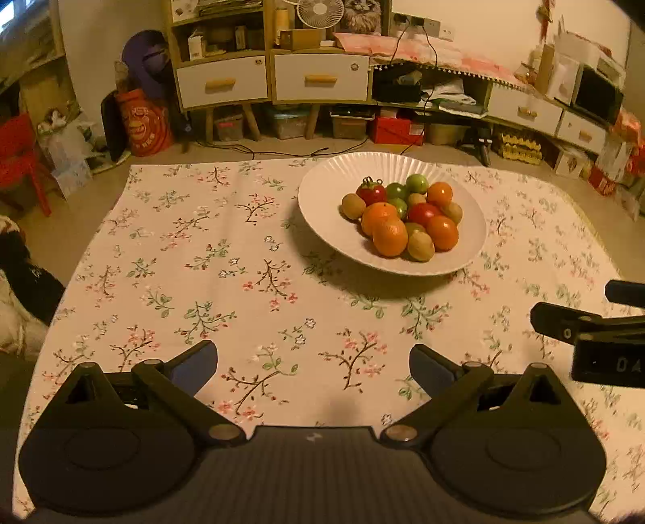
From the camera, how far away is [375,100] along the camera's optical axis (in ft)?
3.432

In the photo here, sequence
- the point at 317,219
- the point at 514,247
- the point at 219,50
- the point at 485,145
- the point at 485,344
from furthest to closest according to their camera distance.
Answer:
the point at 485,145, the point at 219,50, the point at 514,247, the point at 317,219, the point at 485,344

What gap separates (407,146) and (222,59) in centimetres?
84.9

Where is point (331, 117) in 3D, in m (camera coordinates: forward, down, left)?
(1.151, -0.676, -0.077)

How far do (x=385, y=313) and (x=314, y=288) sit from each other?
2.77 inches

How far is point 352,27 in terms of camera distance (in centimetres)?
97.6

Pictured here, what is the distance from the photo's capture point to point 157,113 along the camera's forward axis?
3.528 ft

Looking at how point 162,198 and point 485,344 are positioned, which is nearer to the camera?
point 485,344

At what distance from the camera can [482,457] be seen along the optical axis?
46 mm

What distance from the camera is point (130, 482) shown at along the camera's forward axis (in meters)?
0.038

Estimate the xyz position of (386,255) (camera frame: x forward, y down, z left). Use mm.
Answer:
(268, -19, -67)

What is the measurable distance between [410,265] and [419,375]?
0.153 m

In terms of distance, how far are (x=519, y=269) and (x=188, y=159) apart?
1.234 m

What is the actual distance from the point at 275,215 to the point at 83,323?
25.7 centimetres

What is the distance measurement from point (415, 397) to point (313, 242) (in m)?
0.186

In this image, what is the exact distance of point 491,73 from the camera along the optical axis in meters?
0.888

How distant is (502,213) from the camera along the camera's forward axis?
361 millimetres

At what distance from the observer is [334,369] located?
0.765 feet

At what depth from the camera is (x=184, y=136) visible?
47.87 inches

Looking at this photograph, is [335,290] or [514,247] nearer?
[335,290]

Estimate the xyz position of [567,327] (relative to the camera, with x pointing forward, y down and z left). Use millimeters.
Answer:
(115, 27, -135)

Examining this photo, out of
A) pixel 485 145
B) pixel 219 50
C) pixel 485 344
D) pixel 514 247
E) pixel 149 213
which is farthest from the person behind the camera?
pixel 485 145
